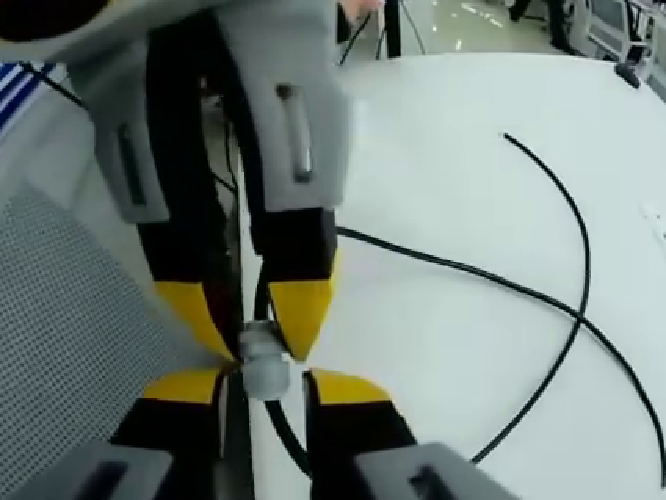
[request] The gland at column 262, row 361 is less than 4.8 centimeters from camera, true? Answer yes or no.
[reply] no
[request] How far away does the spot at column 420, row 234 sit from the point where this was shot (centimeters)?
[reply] 33.4 centimeters
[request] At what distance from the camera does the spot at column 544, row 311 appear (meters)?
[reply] 0.276 meters
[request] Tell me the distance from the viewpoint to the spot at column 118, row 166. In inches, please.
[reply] 3.4 inches
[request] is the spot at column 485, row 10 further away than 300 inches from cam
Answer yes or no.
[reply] no
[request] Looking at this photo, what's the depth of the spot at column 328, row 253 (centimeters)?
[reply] 9.6 centimeters
